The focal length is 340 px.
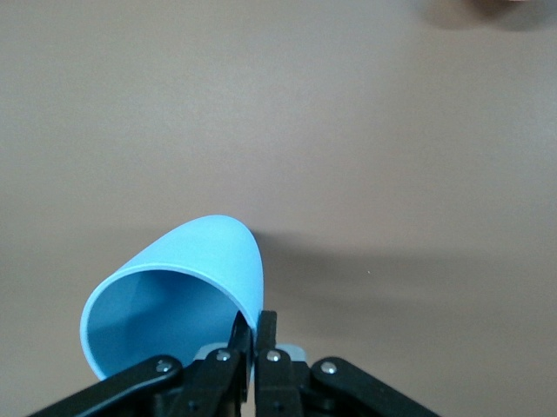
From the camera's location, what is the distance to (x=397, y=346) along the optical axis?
1.215 ft

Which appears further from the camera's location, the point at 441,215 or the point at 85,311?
the point at 441,215

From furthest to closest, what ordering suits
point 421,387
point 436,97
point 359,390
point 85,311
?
1. point 421,387
2. point 436,97
3. point 85,311
4. point 359,390

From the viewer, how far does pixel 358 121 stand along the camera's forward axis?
348 millimetres

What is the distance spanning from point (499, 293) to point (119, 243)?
1.366ft

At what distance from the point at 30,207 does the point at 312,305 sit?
12.87 inches

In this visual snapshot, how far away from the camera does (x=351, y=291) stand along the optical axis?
366 millimetres

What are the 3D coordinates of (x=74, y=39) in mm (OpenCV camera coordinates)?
(-215, -178, 347)

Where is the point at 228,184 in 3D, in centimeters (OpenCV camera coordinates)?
(-5.5, -2.7, 35.8)

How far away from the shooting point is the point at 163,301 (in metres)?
0.20

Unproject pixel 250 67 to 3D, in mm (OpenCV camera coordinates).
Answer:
(-31, -147, 346)

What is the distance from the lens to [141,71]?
0.35 metres

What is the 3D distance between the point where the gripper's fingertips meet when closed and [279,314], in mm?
214

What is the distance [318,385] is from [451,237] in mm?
305

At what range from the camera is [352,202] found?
0.36 metres

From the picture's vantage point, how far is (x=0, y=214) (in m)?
0.37

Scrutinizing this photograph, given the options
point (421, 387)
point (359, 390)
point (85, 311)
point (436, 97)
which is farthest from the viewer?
point (421, 387)

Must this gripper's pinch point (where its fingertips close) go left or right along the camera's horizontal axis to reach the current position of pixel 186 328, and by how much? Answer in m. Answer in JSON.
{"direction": "left", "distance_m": 0.045}

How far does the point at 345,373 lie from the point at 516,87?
36.7cm

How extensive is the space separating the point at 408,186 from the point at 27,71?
0.42 m

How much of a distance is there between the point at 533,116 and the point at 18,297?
1.934 feet

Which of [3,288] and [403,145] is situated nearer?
[403,145]

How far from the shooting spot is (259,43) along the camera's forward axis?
34.3 cm

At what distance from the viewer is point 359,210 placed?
357 millimetres

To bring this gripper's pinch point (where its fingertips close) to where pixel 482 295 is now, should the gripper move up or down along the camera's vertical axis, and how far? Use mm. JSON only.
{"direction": "down", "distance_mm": 34}

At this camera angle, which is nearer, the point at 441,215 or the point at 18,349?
the point at 441,215

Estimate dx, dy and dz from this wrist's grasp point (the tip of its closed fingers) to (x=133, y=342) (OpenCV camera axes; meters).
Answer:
(-0.063, 0.007, 0.004)
